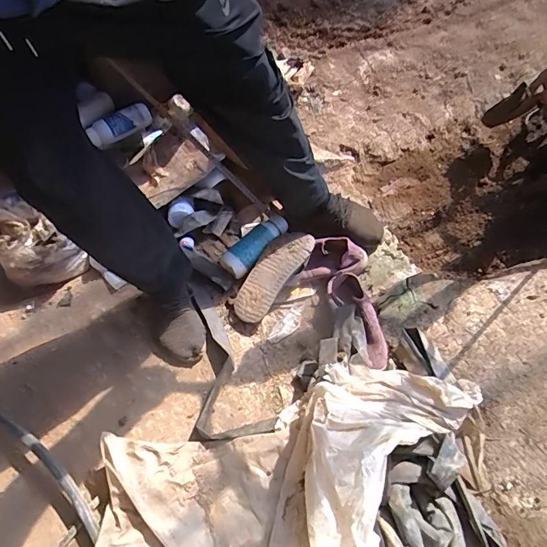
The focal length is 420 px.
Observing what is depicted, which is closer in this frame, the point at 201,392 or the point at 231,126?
the point at 231,126

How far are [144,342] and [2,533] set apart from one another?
419 millimetres

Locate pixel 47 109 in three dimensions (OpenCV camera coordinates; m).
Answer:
(-0.287, -0.208, 0.529)

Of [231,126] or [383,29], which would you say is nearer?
[231,126]

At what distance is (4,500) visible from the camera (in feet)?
2.592

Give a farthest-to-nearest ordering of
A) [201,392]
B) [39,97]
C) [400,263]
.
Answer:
[400,263]
[201,392]
[39,97]

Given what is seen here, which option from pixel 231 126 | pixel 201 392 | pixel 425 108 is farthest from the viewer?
pixel 425 108

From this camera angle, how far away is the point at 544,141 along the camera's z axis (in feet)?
4.366

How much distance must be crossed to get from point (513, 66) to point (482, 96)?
136mm

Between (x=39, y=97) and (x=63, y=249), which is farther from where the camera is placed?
(x=63, y=249)

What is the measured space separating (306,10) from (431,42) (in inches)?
21.74

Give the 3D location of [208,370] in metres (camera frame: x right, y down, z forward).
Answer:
(-0.144, 0.214, 0.923)

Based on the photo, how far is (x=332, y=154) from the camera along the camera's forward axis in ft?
3.913

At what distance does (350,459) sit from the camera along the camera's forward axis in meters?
0.630

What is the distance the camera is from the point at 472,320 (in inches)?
35.94

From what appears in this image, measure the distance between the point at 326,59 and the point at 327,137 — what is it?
0.347 m

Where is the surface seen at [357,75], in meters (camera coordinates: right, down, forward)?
(0.288, -0.674, 1.424)

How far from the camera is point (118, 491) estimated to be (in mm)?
734

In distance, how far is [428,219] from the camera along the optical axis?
120.3cm

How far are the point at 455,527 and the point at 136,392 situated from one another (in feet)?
2.133

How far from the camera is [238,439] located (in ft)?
2.647

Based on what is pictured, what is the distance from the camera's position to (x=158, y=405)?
87.6 centimetres

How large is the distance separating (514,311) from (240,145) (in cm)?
68.8
